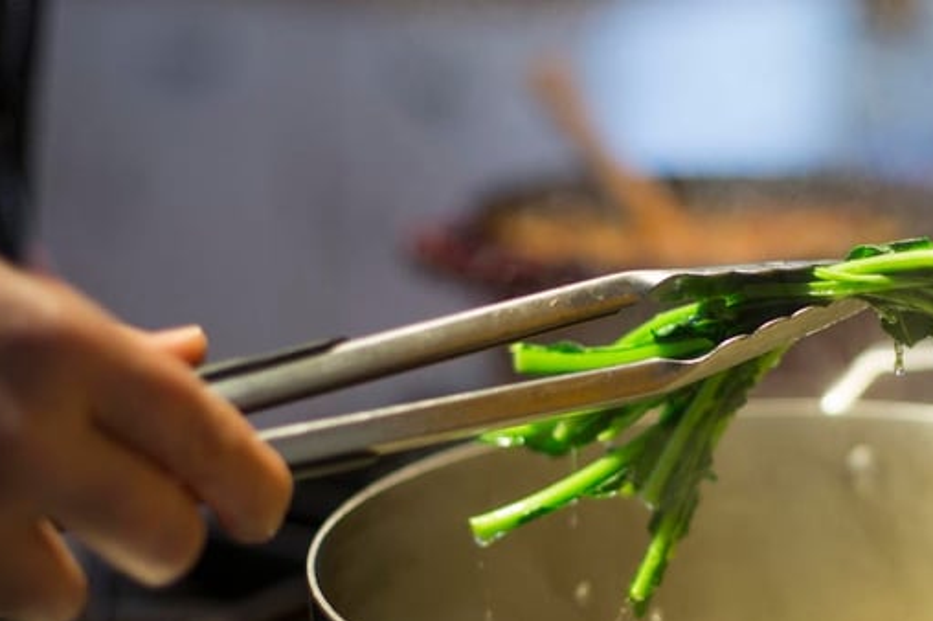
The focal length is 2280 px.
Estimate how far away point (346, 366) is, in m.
0.632
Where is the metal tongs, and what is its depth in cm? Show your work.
Location: (494, 399)
Edges: (241, 410), (864, 305)
Apparent size = sqrt((864 - 241)**2 + (410 - 305)**2) = 632 px
Physical size ~ 17.7 cm
Distance = focal length * physical size / apparent size = 2280 * 17.7 / 632 = 63.9 cm
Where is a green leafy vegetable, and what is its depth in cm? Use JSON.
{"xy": [911, 316], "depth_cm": 68.5}
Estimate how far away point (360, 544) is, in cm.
72.8
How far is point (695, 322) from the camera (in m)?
0.690
